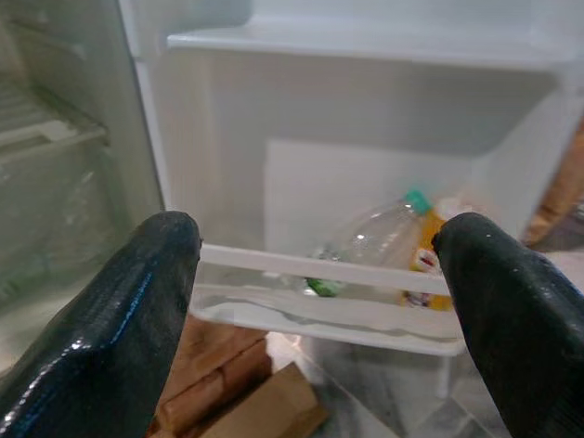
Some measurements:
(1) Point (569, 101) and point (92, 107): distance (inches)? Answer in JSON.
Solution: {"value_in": 20}
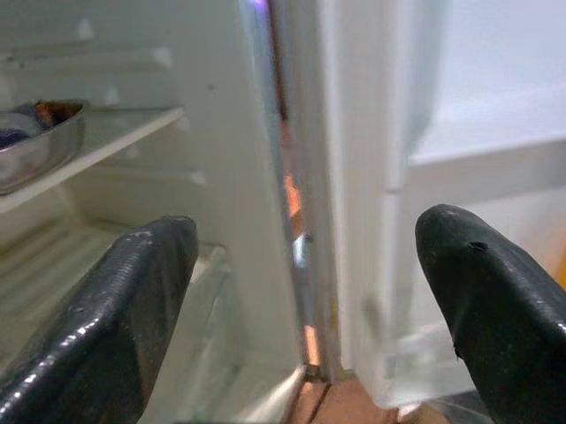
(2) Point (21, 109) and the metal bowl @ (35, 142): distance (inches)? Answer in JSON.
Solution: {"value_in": 4}
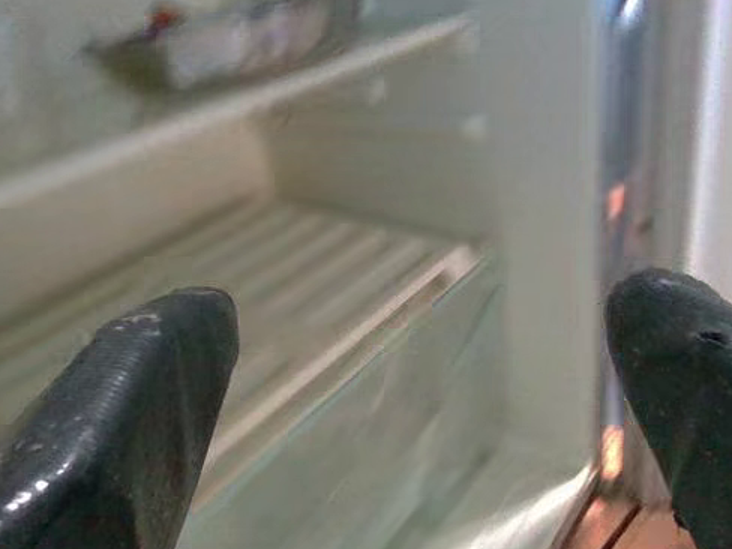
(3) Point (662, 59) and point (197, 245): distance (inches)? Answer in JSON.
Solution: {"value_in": 15}
